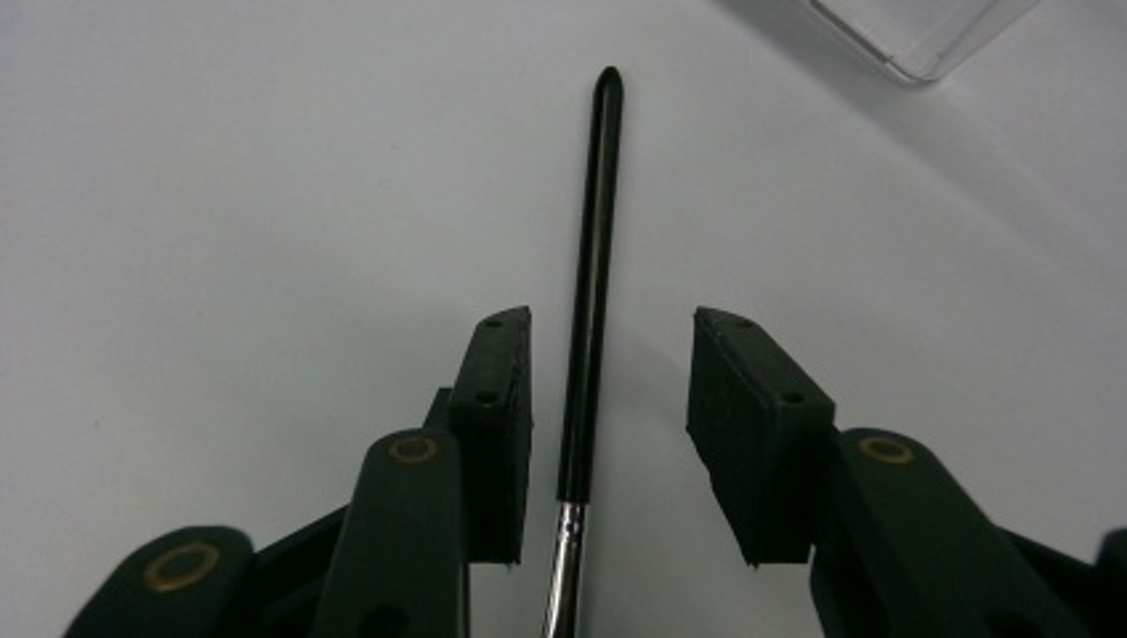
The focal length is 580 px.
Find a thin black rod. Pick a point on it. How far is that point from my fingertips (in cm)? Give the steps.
Where the fingertips would meet: pixel (607, 362), depth ≈ 11.2 cm
Thin black rod: pixel (578, 455), depth ≈ 13.0 cm
Forward = object depth - fingertip depth = 13.0 - 11.2 = 1.8 cm
Right of the fingertips ≈ -0.5 cm
Down from the fingertips ≈ 2.2 cm
Distance = √(forward² + right² + down²) = √(1.8² + (-0.5)² + 2.2²) = 2.9 cm
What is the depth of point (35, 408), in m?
0.13
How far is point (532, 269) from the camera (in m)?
0.14
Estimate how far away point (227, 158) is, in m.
0.14
